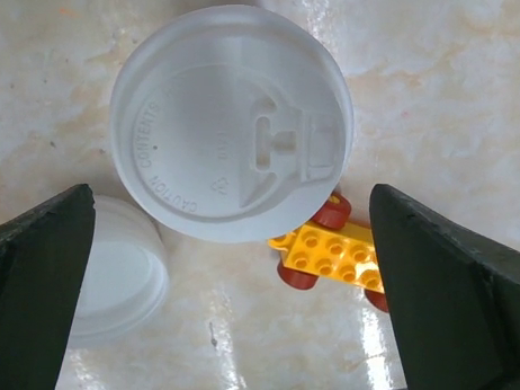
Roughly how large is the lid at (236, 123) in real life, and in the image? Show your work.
Actual size ~ 8.2 cm
Endpoints: (111, 123), (351, 123)
Apparent size = 351 - 111 = 240 px
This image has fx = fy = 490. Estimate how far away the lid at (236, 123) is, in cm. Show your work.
Distance = focal length * actual size / apparent size = 490 * 8.2 / 240 = 16.7 cm
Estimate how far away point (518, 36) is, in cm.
28.5
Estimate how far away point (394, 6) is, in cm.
27.5
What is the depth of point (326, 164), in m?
0.17
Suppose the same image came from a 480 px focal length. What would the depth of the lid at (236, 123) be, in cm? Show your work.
Distance = focal length * actual size / apparent size = 480 * 8.2 / 240 = 16.4 cm
